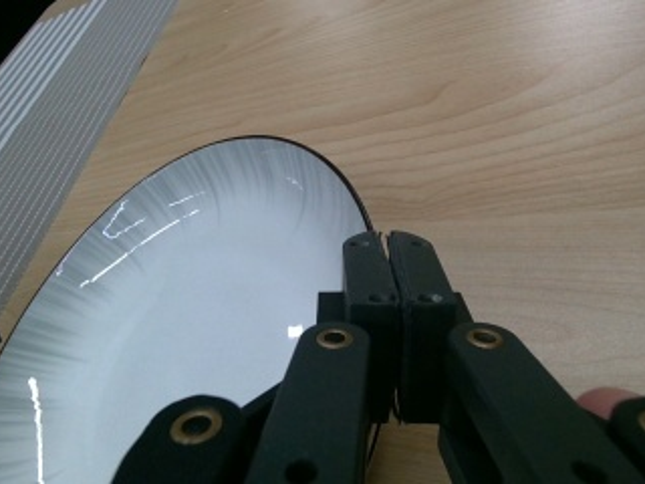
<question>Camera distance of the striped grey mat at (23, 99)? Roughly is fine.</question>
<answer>Approximately 49 cm.</answer>
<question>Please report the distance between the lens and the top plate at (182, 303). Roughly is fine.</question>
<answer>The top plate at (182, 303) sits about 20 cm away.</answer>
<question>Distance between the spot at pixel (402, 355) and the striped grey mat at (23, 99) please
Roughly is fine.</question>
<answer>That's roughly 56 cm.</answer>
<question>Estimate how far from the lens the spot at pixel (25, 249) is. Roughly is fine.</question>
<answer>Close to 32 cm.</answer>
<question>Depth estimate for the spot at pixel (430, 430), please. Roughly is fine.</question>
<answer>That's 14 cm.</answer>
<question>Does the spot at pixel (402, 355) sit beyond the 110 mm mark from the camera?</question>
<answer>no</answer>
